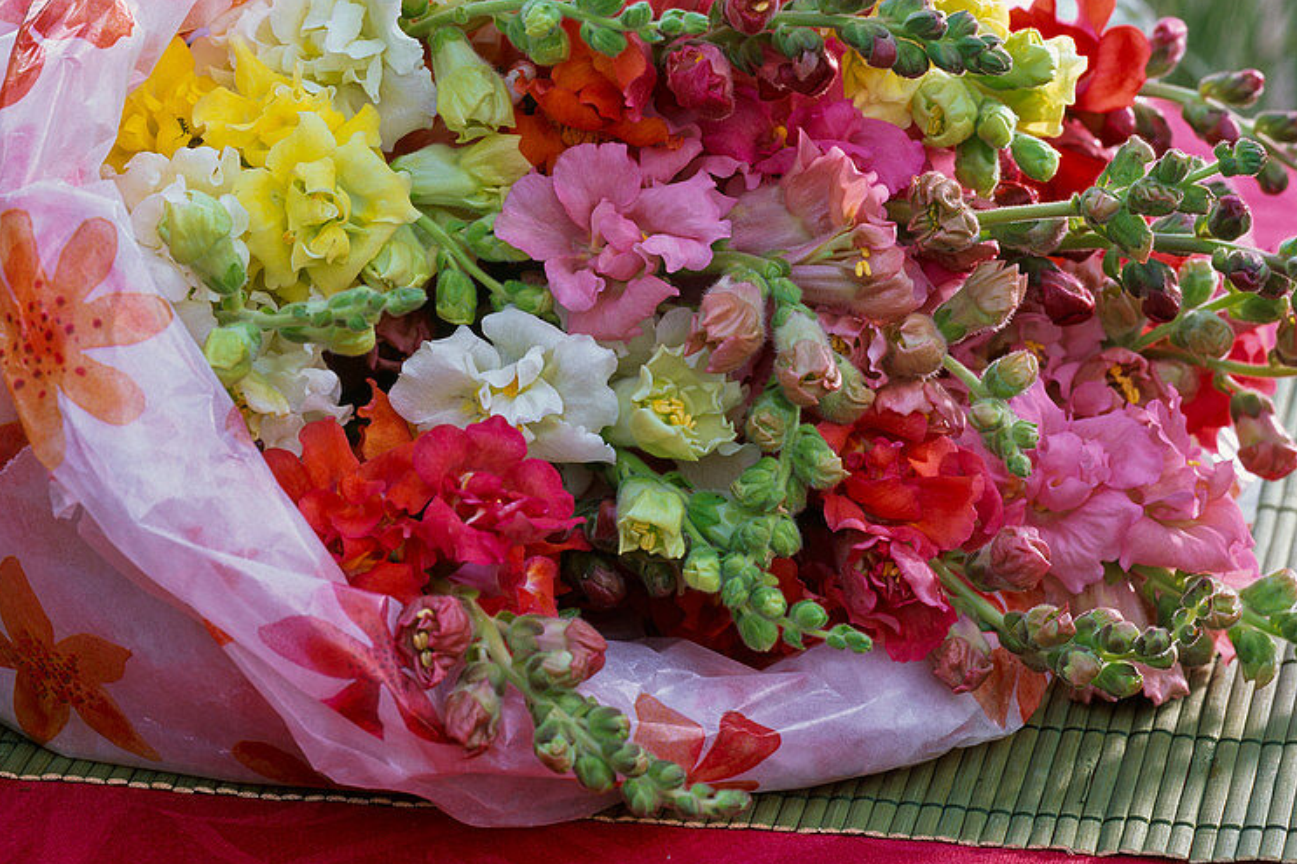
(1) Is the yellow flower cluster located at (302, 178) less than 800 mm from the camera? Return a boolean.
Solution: true
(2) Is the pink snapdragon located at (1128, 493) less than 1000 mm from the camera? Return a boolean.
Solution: true
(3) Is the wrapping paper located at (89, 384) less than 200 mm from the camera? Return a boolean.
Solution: false
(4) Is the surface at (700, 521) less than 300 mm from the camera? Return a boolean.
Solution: false
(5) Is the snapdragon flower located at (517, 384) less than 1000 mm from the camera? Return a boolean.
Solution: true
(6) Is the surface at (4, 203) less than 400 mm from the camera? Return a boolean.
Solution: false
